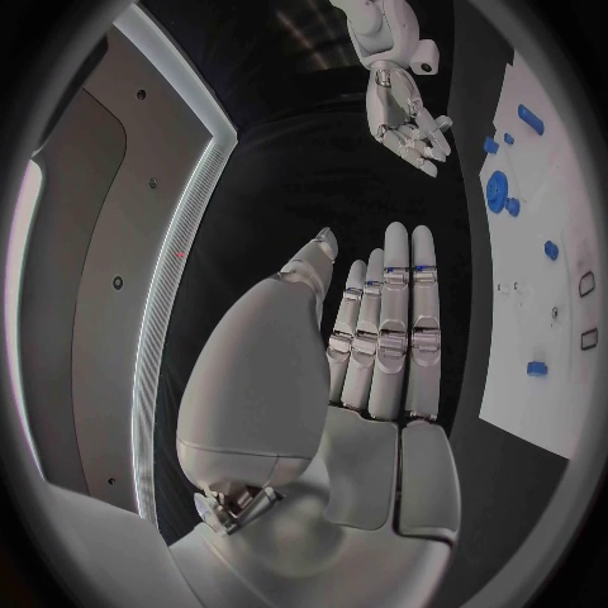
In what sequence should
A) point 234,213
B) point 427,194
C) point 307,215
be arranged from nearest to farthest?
point 427,194
point 307,215
point 234,213

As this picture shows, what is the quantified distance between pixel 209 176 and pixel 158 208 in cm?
44.1

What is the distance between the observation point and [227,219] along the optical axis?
93.7 cm

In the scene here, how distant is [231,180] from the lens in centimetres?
105.2

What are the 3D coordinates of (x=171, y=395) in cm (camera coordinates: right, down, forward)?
(-81.9, 44.1, 80.8)

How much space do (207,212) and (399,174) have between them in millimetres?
1236

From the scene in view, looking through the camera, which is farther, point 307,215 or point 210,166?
point 210,166

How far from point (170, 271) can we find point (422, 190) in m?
1.463

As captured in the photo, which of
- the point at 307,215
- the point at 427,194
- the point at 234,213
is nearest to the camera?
the point at 427,194

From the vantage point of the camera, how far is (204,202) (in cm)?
110.4

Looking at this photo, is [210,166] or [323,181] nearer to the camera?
[323,181]

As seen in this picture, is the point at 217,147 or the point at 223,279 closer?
the point at 223,279

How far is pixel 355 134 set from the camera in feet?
2.206

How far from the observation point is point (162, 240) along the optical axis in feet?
3.132

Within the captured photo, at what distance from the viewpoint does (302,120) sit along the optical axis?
86.3 centimetres

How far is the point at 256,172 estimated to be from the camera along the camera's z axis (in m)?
0.930

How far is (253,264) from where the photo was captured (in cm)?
75.9

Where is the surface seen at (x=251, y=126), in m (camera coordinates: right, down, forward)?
(-0.482, -1.248, 1.160)

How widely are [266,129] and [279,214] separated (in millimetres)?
786

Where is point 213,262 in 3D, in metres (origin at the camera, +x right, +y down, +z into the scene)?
(-0.531, -0.193, 0.896)

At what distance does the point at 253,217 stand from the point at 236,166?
0.582 meters

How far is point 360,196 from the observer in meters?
0.609

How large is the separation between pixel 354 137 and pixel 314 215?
15.98 inches
